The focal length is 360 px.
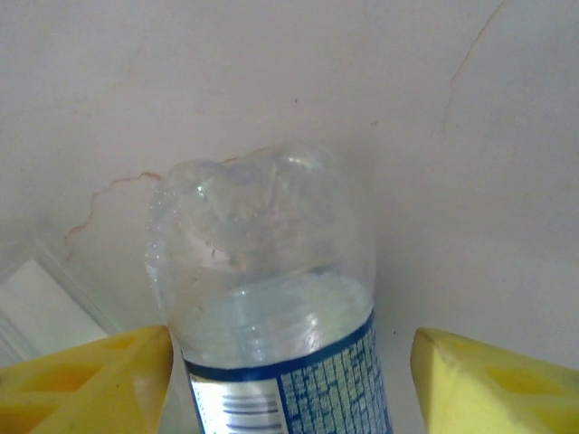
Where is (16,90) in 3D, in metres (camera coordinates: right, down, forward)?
(-0.105, -0.049, 0.137)

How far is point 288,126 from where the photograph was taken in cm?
12.6

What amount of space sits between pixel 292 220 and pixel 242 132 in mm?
37

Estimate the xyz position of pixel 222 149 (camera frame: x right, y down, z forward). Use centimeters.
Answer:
(-2.4, -2.5, 13.0)

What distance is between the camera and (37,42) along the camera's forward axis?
0.133 metres

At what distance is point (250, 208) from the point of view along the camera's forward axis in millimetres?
122

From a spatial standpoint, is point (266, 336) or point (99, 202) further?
point (99, 202)

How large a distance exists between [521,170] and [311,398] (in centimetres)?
10.1

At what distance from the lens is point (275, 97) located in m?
0.125

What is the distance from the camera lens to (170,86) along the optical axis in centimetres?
12.9

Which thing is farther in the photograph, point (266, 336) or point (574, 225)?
point (574, 225)

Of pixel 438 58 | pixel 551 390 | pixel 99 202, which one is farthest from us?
pixel 99 202

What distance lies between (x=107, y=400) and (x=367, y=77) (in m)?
0.115

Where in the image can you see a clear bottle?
(270, 271)

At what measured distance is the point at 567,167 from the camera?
117 millimetres

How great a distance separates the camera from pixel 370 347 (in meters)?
0.086

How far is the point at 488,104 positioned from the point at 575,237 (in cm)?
5.4

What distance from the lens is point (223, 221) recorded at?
11.9 centimetres
